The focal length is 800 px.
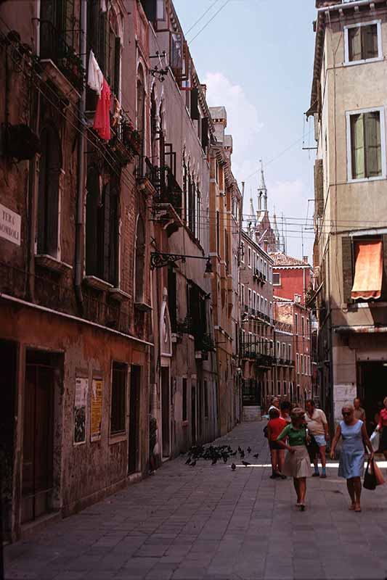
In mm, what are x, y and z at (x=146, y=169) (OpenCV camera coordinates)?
(-1131, -2896, 19094)

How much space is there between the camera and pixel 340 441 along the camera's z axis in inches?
845

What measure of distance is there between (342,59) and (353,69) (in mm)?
489

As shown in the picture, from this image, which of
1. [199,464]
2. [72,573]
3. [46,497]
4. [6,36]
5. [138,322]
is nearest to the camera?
[72,573]

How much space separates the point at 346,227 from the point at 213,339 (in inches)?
399

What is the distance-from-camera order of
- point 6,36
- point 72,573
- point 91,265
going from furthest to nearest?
point 91,265
point 6,36
point 72,573

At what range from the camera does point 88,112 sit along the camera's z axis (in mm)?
12789

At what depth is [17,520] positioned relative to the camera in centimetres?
940

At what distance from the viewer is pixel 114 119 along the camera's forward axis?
47.8ft

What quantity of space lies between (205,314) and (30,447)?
66.2 feet

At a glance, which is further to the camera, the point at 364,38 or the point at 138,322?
the point at 364,38

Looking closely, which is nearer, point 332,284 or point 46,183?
point 46,183

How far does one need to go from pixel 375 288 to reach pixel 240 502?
9.94 meters

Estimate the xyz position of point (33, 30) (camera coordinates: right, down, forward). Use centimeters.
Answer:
(-210, -341, 1043)

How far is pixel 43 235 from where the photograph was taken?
1134cm

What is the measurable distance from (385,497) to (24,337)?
730 centimetres

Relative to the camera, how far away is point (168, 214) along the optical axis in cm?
2031

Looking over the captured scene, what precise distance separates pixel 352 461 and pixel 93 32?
8458 millimetres

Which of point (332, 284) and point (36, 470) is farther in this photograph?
point (332, 284)

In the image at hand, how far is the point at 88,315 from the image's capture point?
13242mm

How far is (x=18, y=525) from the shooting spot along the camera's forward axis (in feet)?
31.0

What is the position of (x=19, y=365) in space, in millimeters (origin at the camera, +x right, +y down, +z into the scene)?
(-2106, 912, 9672)

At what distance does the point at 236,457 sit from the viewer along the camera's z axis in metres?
23.8
